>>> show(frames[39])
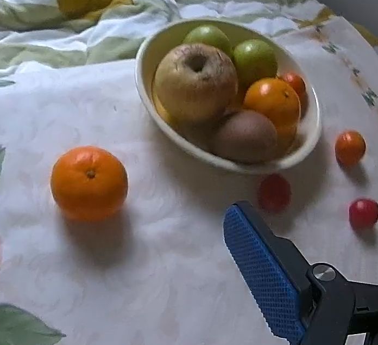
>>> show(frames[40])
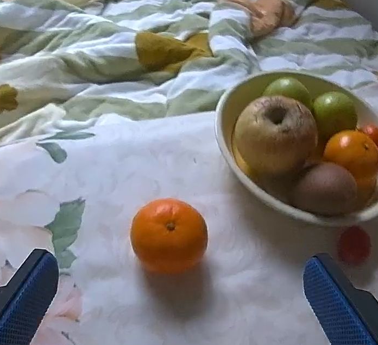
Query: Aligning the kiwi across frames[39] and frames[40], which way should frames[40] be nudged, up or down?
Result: up
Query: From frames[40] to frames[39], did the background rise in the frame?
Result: yes
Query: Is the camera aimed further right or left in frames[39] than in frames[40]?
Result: right
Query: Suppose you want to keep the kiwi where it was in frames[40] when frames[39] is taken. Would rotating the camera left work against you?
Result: no
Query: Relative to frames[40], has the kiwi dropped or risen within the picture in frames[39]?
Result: risen
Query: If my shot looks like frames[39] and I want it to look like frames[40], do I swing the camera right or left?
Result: left
